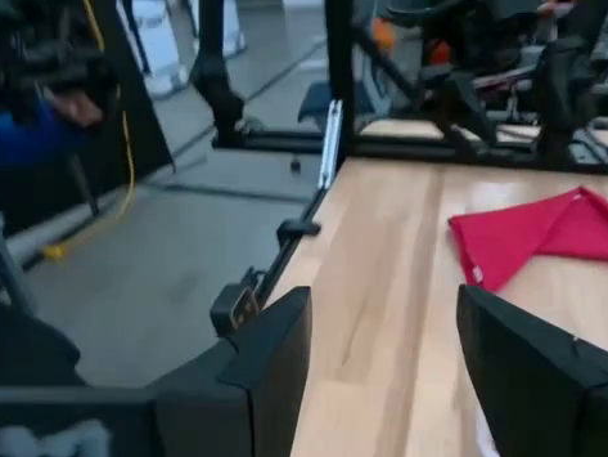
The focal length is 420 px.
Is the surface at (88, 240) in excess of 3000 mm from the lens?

No

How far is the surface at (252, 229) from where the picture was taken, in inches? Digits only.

80.2

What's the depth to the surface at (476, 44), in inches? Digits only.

16.3

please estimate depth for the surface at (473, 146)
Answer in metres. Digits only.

0.693

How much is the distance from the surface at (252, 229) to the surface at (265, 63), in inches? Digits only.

113.4

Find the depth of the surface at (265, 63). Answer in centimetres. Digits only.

434.8

